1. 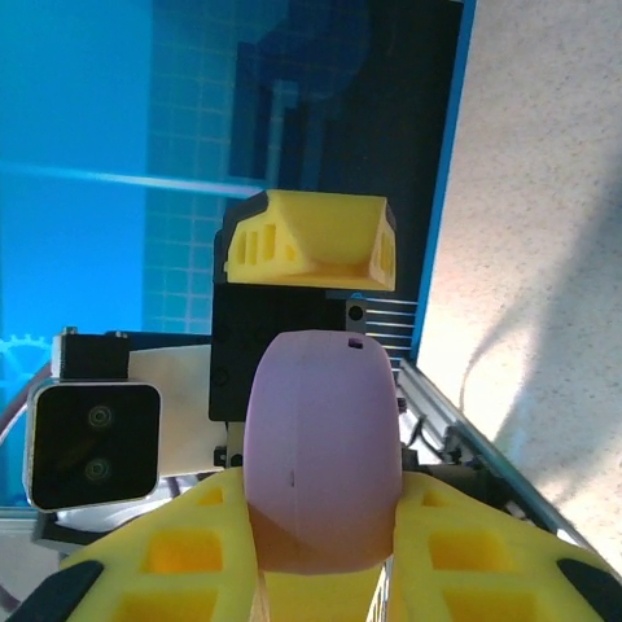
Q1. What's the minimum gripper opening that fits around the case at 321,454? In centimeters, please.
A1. 2.5 cm or so.

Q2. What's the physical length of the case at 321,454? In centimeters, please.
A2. About 4.1 cm.

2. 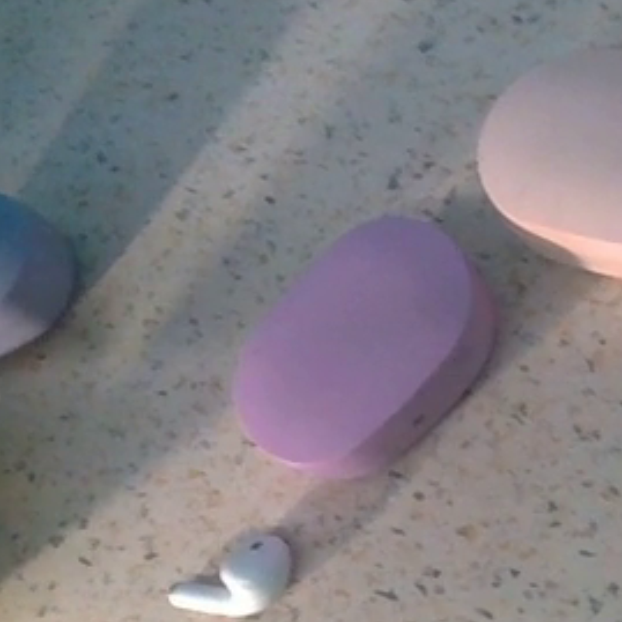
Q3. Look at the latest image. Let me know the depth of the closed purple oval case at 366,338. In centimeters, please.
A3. I'd estimate 18.6 cm.

